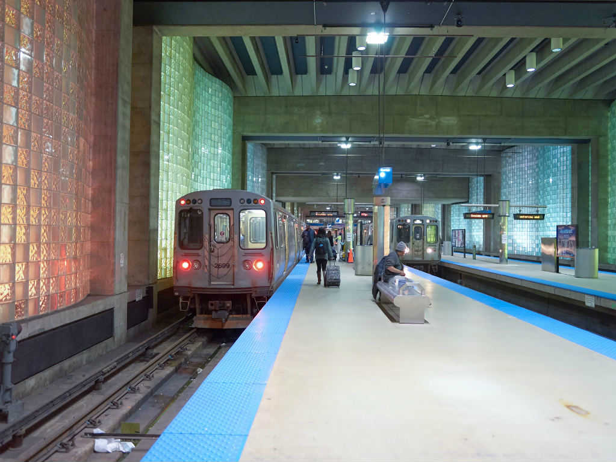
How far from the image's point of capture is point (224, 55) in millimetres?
15174

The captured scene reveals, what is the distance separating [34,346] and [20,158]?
7.66 feet

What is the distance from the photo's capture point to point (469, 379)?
423 centimetres

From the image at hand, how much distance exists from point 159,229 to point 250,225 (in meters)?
3.00

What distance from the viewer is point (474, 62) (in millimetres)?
15754

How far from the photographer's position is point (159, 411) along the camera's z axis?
589 cm

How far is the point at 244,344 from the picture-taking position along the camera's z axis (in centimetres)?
563

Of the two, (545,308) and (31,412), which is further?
(545,308)

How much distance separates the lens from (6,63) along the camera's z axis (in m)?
5.28

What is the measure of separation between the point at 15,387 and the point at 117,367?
181cm

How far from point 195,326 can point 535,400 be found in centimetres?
720

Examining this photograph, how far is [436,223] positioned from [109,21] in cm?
1769

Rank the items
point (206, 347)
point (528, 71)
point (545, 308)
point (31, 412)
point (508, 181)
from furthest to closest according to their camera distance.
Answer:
point (508, 181) → point (528, 71) → point (545, 308) → point (206, 347) → point (31, 412)

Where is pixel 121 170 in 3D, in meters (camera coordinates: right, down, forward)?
(-3.45, -1.11, 8.35)

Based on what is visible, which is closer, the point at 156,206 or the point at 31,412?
the point at 31,412

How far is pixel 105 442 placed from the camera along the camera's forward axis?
178 inches

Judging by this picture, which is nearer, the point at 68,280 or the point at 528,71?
the point at 68,280

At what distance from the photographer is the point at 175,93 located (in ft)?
40.2

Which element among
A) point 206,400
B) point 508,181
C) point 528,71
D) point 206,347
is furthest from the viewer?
point 508,181

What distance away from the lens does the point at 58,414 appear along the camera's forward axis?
5314 mm

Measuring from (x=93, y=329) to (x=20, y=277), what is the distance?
205 centimetres

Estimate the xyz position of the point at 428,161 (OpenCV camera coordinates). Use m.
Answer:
(7.42, -4.27, 27.82)

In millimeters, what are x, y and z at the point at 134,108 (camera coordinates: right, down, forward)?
(-3870, -2741, 10081)
